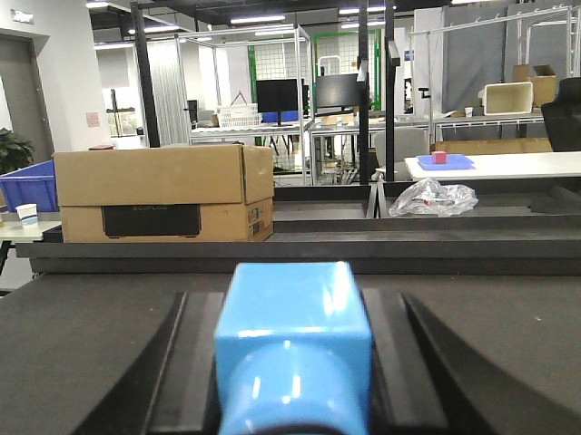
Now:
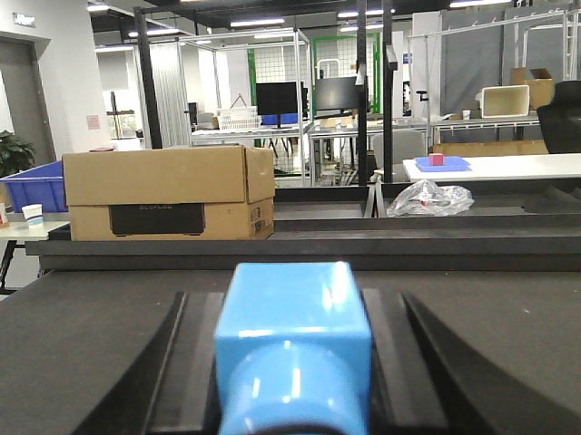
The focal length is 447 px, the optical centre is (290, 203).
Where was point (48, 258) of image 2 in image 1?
[39, 261]
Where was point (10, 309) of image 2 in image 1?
[1, 313]
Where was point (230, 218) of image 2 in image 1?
[227, 220]
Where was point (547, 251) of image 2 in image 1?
[557, 254]
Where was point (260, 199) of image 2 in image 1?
[259, 200]
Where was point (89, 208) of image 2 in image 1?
[81, 209]
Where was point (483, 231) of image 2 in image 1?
[489, 232]
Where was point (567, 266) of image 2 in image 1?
[578, 270]
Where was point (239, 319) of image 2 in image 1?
on the gripper
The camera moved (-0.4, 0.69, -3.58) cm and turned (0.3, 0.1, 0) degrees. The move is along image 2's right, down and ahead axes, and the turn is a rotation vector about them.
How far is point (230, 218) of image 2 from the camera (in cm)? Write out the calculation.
Same point in image 1: (227, 220)
Lens distortion: small
With the camera's turn undone = (227, 220) rotated by (-0.3, -0.1, 0) degrees = (226, 222)
Shift in x = 226 - 230 = -4 px, too small to triangulate
Depth by eye ≈ 103.2 cm
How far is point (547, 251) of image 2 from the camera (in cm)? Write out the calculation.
Same point in image 1: (557, 254)
Lens distortion: small
With the camera's turn undone = (557, 254) rotated by (-0.3, -0.1, 0) degrees = (556, 256)
Shift in x = 556 - 547 = 9 px, too small to triangulate
Depth by eye ≈ 89.9 cm
